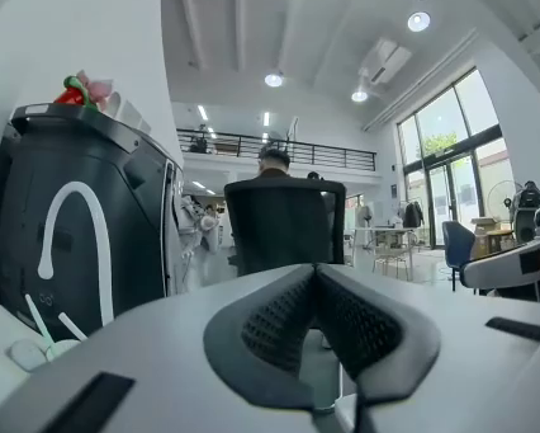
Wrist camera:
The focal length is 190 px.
> How far from the camera would you say pixel 166,216 is? Answer in a sentence.
Pixel 166,216 lies at roughly 2.6 ft from the camera.
> Quick one: depth of pixel 204,104? Answer in a sentence.
The range from the camera to pixel 204,104 is 19.3 ft.
> Tell me how far into the scene pixel 285,141 sits, measured from the camera. Answer in a sentence.
Pixel 285,141 lies at roughly 21.1 ft from the camera.
